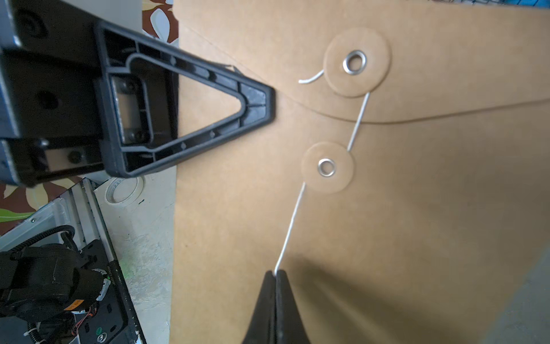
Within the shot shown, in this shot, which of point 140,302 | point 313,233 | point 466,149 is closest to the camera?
point 466,149

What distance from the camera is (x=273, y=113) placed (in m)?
0.092

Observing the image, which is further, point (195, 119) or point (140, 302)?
point (140, 302)

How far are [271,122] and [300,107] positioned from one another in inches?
0.60

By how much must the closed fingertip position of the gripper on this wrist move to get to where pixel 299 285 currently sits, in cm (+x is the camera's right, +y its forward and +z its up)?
(1.5, 1.8, -1.2)

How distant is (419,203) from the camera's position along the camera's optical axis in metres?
0.085

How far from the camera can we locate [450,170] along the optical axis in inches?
3.07

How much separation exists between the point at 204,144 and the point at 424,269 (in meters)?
0.121

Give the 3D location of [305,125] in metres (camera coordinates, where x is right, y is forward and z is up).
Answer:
(0.015, 0.091, 0.020)

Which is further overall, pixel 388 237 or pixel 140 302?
pixel 140 302

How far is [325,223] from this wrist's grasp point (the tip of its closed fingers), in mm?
37

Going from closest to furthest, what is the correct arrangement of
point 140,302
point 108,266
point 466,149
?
point 466,149 < point 140,302 < point 108,266

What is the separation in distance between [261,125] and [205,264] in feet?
0.317

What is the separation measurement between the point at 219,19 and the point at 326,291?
0.141 m

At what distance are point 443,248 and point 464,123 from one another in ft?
0.168

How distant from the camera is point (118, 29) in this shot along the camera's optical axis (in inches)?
3.27

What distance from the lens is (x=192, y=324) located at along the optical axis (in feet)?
0.477

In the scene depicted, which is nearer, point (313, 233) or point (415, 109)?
point (415, 109)

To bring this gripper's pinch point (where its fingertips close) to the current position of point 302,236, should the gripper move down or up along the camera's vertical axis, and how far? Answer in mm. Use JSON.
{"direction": "up", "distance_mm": 17}

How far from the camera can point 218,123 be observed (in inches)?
3.69

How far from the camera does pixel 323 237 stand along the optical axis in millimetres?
103

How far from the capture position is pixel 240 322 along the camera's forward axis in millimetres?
132

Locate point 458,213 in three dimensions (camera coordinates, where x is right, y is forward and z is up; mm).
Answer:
(77, 81, -16)

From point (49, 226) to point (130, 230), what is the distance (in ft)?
0.732

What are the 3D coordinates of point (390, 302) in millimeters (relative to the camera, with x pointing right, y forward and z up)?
(60, 100, -63)

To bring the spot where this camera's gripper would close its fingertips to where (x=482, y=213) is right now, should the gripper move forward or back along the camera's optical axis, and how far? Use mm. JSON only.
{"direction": "back", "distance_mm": 18}

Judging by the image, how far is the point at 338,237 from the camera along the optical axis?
10.1 centimetres
